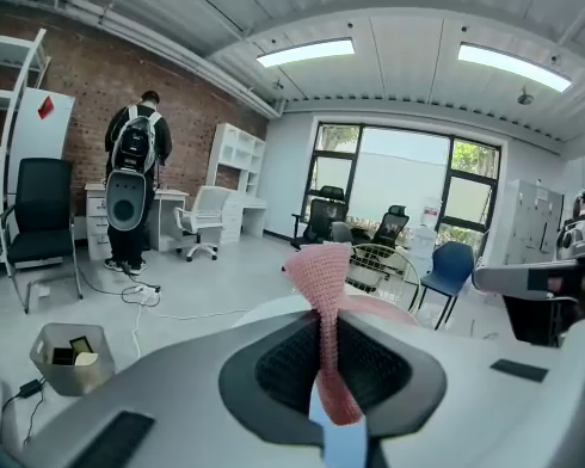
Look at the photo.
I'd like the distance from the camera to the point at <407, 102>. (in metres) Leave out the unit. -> 2.11
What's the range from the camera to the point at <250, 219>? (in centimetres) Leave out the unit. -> 355
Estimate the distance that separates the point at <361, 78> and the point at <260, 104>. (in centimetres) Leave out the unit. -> 176
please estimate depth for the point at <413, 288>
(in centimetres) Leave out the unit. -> 216
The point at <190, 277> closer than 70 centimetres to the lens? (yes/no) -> no
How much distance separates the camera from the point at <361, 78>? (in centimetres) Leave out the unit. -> 197
